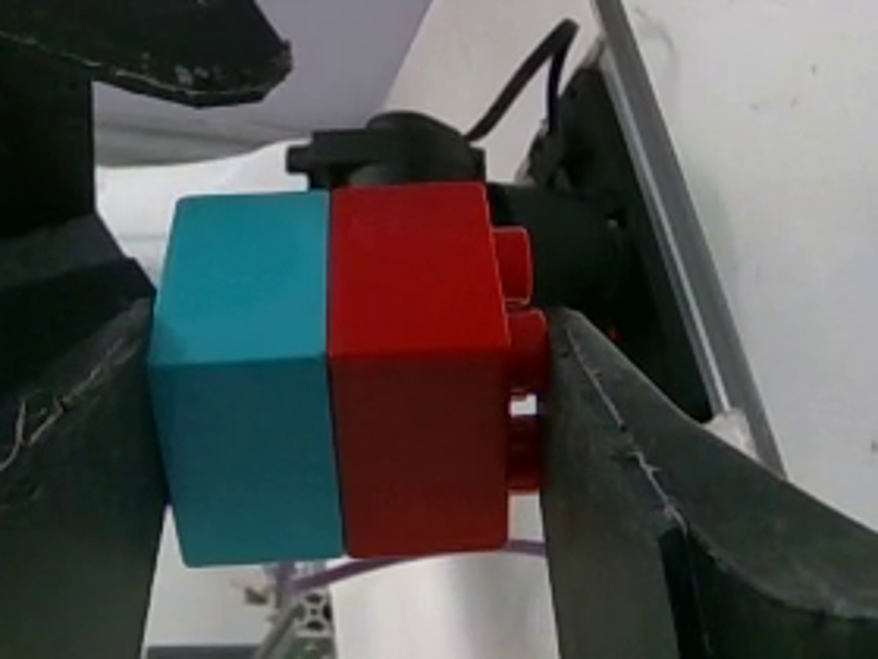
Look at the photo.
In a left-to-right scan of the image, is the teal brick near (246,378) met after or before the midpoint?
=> before
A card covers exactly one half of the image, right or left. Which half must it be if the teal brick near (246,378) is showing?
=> right
